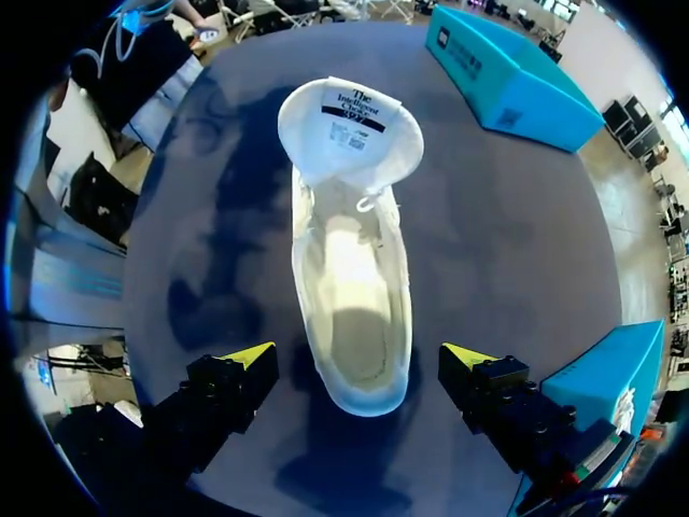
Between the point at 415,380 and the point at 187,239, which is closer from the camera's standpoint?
the point at 415,380

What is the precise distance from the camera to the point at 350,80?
0.314m

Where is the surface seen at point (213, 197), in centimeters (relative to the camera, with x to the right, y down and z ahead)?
(-20.3, -9.3, 25.8)

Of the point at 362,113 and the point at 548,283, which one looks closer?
the point at 362,113

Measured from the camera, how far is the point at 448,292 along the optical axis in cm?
23.7

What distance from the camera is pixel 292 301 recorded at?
0.232m

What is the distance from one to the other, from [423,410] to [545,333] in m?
0.198

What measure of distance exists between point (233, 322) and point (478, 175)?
37.0cm

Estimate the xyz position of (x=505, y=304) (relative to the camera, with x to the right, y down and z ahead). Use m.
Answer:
(0.179, 0.048, 0.234)

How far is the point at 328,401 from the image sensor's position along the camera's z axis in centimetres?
21.0

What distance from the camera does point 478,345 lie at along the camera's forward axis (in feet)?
0.735

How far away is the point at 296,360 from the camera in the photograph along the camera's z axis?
0.719 ft

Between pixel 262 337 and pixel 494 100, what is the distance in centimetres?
46.1

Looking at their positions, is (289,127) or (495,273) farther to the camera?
(495,273)

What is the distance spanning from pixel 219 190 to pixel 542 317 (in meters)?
0.480

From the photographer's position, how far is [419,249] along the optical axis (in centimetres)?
24.7

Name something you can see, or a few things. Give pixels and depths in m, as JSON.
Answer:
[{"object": "shoe", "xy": [351, 269], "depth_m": 0.228}]

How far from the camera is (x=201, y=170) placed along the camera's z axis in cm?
26.9
